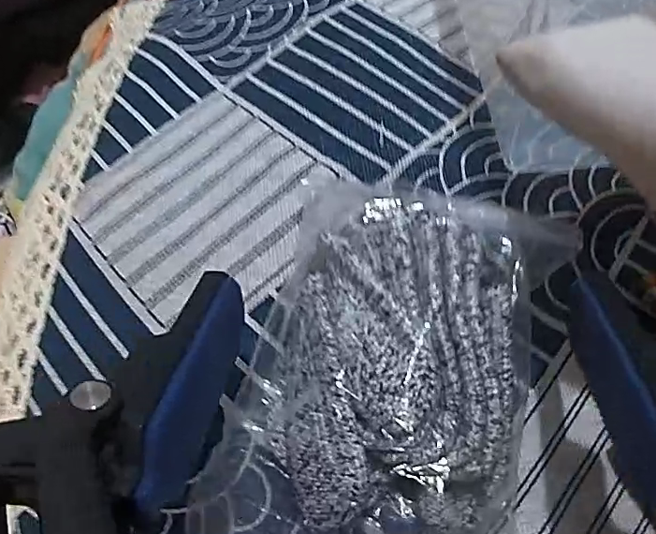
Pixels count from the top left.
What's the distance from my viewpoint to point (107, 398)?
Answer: Close to 8.3 cm.
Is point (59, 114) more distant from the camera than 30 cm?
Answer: yes
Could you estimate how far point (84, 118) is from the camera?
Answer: Its depth is about 20.2 cm.
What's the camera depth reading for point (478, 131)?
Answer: Approximately 18.8 cm.
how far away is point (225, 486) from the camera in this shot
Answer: Roughly 12.8 cm.
